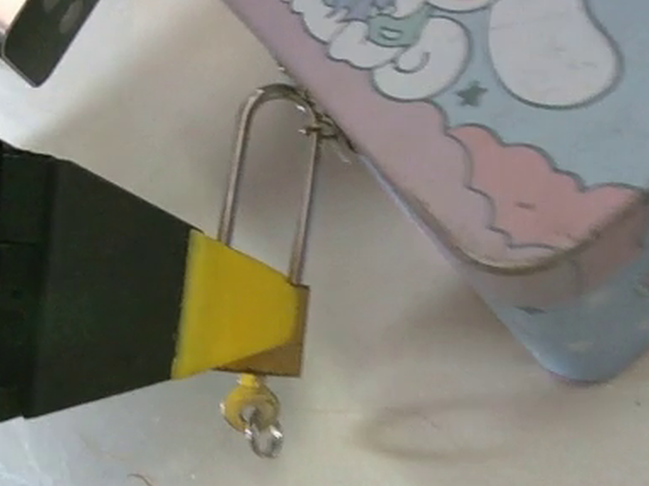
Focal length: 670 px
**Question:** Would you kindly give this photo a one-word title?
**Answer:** Padlock

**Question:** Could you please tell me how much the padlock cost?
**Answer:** Sorry, the photo can't tell me.

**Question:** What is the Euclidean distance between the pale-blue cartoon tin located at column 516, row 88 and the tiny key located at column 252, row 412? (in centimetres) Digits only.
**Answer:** 12

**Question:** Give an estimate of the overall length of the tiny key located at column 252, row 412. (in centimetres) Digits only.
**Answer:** 2

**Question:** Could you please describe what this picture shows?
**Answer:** A black gripper finger with a yellow tip is over a long-shackled padlock with a key in it, beside a pastel cartoon-decorated case on a pale surface.

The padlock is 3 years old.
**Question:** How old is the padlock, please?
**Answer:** The padlock is 3 years old.

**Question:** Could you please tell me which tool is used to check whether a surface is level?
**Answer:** A spirit level

